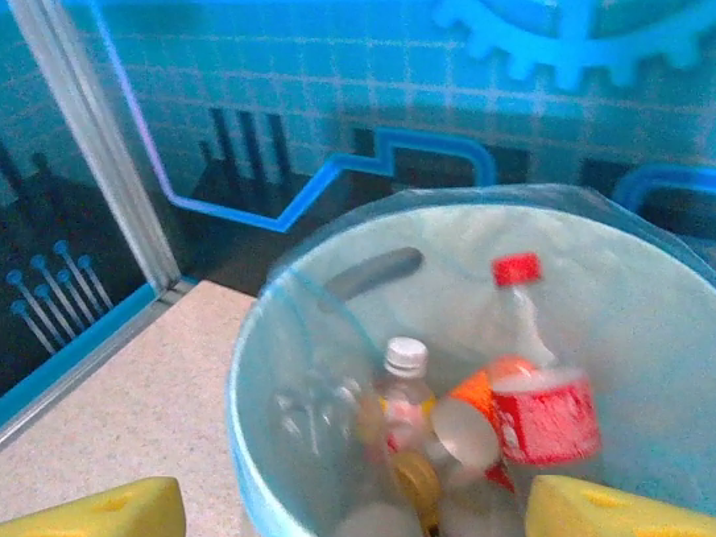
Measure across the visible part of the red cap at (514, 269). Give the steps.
True size ≈ 2.9 cm
Edge pixels: (493, 274), (539, 265)
Size in the image = √((539 - 493)² + (274 - 265)²) = 47 px
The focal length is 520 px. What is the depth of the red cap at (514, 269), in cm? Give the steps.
Distance from the camera = focal length × true size / size in the image = 520 × 2.9 / 47 = 32.1 cm
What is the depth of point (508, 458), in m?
0.335
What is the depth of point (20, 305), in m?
0.709
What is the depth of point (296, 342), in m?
0.334
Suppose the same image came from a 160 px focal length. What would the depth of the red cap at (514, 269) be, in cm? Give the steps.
Distance from the camera = focal length × true size / size in the image = 160 × 2.9 / 47 = 9.9 cm
